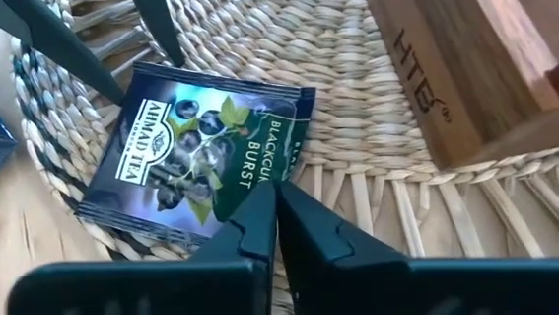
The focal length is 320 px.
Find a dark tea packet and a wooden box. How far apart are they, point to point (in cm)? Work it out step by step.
Dark tea packet: pixel (207, 137), depth ≈ 11.9 cm
Wooden box: pixel (465, 12), depth ≈ 8.1 cm
Difference across the image ≈ 7.8 cm
Depth difference = 11.9 - 8.1 = 3.8 cm
Straight-line distance = sqrt(difference across the image^2 + depth difference^2) = sqrt(7.8^2 + 3.8^2) = 8.7 cm
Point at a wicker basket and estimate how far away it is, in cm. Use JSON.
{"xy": [273, 19], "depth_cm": 14.2}
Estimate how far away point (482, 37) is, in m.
0.077
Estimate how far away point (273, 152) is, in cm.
11.5
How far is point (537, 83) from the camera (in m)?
0.067
